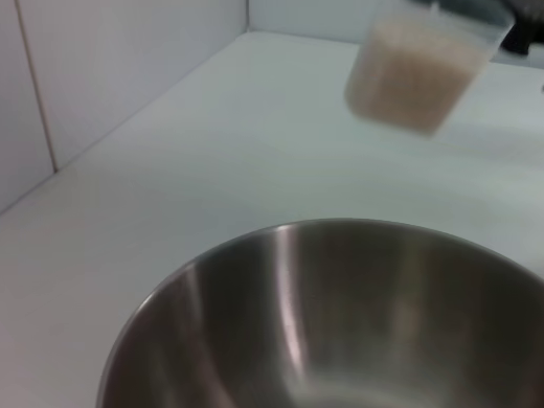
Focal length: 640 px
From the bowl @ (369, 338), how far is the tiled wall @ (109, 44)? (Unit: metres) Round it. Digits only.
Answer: 0.38
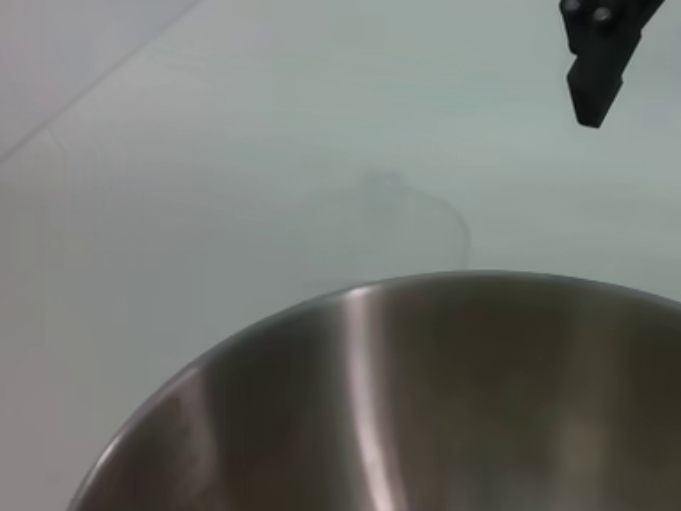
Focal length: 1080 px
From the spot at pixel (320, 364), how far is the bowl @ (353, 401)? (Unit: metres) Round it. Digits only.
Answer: 0.02
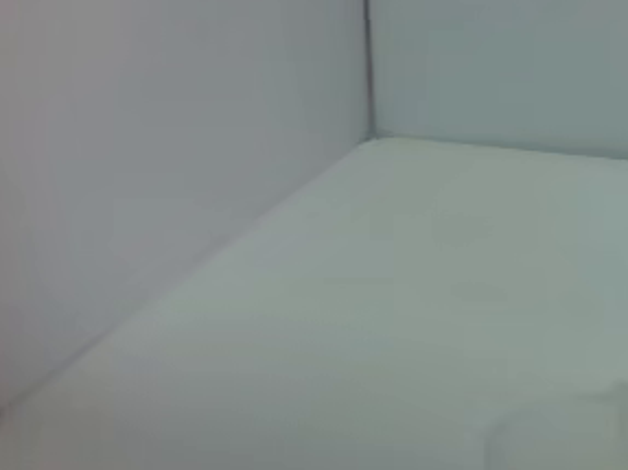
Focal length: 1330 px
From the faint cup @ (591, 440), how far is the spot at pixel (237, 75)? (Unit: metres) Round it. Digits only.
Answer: 0.31
